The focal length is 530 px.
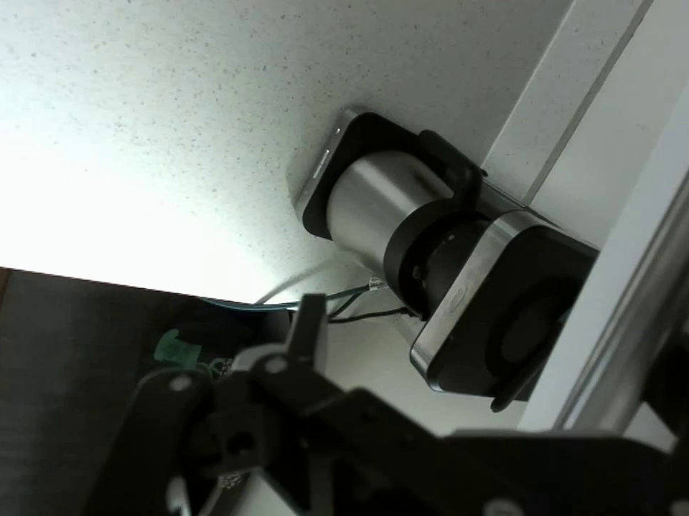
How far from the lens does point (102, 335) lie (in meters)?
1.11

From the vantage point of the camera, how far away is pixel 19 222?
561 mm

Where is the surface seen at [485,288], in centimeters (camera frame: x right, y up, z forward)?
(11.3, -2.4, 41.5)

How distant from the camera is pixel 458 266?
471mm

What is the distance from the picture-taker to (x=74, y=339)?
109.0cm

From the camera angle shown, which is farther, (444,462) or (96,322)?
(96,322)

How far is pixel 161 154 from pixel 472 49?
16.24 inches

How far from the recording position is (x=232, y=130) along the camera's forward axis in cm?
60.4

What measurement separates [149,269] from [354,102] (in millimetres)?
323

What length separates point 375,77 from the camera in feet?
2.12

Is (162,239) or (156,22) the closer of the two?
(156,22)

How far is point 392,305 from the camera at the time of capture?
2.725ft

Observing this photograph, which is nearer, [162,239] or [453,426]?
[162,239]

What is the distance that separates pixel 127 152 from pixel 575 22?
601 millimetres

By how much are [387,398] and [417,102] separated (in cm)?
48.8

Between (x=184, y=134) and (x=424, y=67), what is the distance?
1.008 feet

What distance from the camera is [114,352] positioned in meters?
1.14

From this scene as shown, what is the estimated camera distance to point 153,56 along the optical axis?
533 mm

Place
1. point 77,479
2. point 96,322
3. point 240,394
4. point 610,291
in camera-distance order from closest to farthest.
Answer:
point 240,394 → point 610,291 → point 96,322 → point 77,479

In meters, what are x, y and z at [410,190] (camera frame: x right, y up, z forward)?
(0.073, 0.074, 0.579)

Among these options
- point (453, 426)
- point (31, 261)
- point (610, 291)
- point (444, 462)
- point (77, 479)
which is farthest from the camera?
point (77, 479)

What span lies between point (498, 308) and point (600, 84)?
422 millimetres

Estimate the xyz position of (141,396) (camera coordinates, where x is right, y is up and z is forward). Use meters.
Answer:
(-0.040, -0.027, 0.106)
